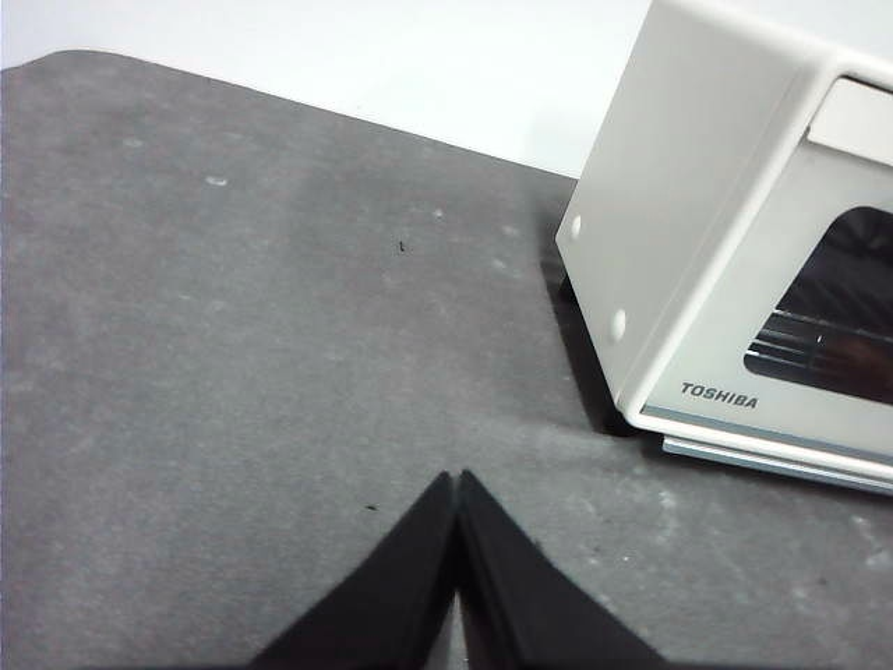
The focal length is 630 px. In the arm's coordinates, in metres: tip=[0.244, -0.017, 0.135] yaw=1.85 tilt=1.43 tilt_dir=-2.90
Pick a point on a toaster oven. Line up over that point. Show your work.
Toaster oven: at (723, 237)
Where the gripper would land: below the image
Gap right in the image ≈ 0.106 m
Gap up in the image ≈ 0.157 m
Image right, in the arm's axes = (cos(yaw), sin(yaw)) = (cos(1.85), sin(1.85)) = (-0.276, 0.961)
Image up, in the arm's axes = (-sin(yaw), cos(yaw)) = (-0.961, -0.276)
Move = gap right × image right + gap up × image up = 0.106 × (-0.276, 0.961) + 0.157 × (-0.961, -0.276) = (-0.180, 0.059) m
Goal = tip + move = (0.244, -0.017) + (-0.180, 0.059) = (0.064, 0.042) m
Distance to move = √((-0.180)² + 0.059²) = 0.189 m
Already lined up (within 0.02 m)? 0.189 ≥ 0.02, so no
